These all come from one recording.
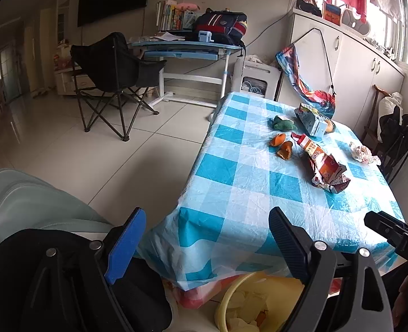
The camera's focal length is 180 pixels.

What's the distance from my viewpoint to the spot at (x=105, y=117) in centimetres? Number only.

124.0

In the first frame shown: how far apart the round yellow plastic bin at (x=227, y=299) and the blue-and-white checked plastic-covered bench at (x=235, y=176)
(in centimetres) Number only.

23.0

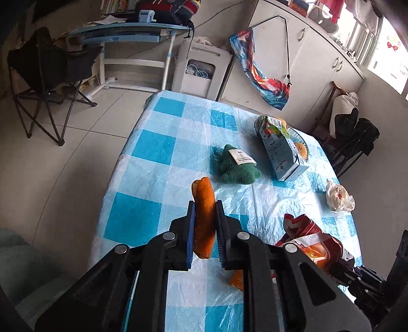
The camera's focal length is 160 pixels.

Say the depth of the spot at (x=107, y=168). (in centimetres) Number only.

64.0

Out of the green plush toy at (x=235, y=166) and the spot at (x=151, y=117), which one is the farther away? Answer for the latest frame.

spot at (x=151, y=117)

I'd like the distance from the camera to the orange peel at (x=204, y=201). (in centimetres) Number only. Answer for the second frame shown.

11.4

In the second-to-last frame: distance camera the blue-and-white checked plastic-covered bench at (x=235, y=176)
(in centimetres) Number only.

25.5

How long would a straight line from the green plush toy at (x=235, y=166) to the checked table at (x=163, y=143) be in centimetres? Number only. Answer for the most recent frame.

10.9

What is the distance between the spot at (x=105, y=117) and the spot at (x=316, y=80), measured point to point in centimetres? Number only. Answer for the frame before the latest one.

169.6

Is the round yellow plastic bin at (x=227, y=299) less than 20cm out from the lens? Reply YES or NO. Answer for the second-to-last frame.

NO

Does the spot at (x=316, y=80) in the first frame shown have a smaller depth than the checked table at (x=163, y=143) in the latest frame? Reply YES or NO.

NO

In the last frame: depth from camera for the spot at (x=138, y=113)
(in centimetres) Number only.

93.4

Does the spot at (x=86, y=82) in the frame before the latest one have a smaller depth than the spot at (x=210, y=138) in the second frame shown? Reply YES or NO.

NO

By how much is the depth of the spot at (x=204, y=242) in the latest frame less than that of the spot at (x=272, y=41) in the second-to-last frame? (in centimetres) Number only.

100.4

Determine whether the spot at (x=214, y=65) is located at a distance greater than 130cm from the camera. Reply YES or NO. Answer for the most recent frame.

NO

